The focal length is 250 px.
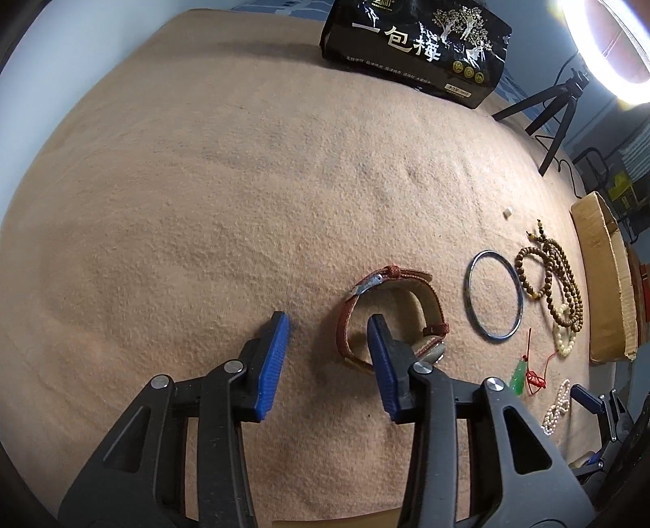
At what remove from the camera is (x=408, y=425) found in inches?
4.44

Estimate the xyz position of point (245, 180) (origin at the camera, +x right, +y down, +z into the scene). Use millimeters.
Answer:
(-50, -47, 146)

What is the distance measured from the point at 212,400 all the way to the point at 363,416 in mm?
85

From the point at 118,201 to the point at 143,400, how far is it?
0.436 feet

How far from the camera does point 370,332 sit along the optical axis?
108mm

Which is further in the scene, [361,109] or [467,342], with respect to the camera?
[361,109]

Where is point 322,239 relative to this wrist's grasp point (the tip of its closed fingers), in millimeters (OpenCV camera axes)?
(-1, -44, 11)

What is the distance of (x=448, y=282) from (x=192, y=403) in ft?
0.508

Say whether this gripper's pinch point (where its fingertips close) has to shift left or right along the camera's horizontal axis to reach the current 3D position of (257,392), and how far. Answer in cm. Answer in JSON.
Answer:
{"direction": "left", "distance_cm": 2.1}

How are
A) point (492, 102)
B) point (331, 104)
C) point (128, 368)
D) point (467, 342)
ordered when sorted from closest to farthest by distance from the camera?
point (128, 368)
point (467, 342)
point (331, 104)
point (492, 102)

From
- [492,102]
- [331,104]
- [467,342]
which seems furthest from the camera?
[492,102]

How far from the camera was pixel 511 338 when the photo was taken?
14.6 cm

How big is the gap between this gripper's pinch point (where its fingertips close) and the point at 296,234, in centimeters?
5.0

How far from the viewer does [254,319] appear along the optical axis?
0.118 metres

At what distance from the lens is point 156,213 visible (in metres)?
0.125

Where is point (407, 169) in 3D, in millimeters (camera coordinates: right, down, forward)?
(64, -67, 181)

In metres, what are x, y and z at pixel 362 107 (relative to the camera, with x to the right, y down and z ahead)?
(0.035, -0.138, 0.201)

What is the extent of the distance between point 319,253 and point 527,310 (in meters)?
0.184

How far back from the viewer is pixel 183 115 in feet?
0.512

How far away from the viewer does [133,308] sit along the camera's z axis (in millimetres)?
104

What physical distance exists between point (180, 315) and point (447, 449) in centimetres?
12.5

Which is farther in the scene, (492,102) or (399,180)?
(492,102)

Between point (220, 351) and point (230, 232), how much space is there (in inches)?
2.53

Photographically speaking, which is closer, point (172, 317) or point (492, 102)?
point (172, 317)

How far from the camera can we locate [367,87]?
8.64 inches

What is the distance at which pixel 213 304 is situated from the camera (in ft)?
0.382

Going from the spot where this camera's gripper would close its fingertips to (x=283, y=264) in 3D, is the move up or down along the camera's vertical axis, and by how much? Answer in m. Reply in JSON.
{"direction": "up", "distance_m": 0.030}
